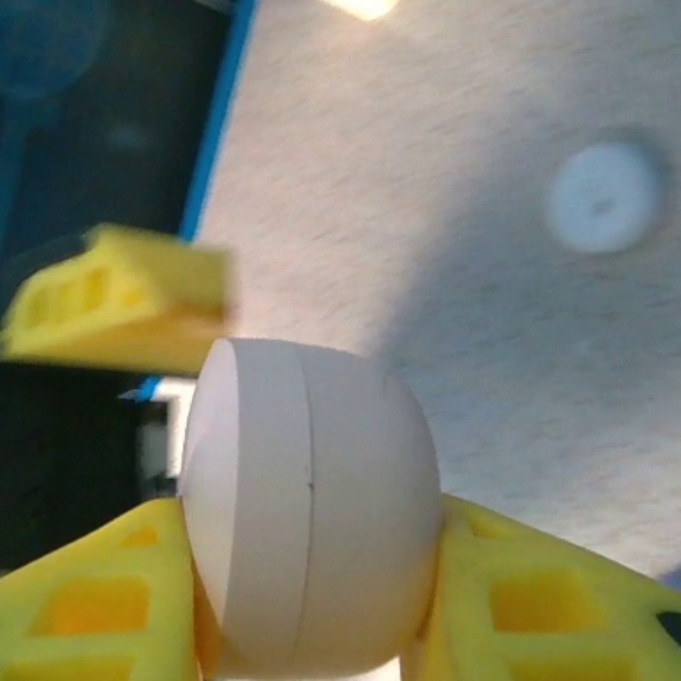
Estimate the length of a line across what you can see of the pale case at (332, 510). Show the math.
Physical size ~ 3.0 cm
Edges: (184, 510), (443, 510)
Apparent size = 443 - 184 = 259 px
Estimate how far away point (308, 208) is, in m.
0.527
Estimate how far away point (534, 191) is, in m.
0.348
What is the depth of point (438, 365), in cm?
38.2
